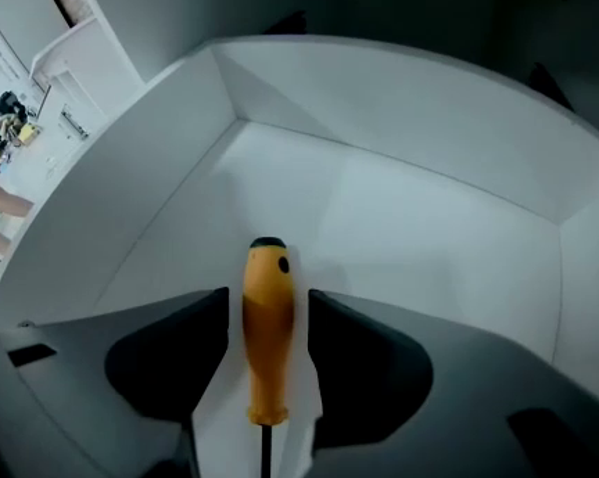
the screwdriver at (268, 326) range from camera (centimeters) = 10
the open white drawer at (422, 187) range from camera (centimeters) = 13
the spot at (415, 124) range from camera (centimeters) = 11
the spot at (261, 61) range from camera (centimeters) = 11
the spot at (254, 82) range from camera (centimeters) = 12
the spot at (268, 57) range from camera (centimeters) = 10
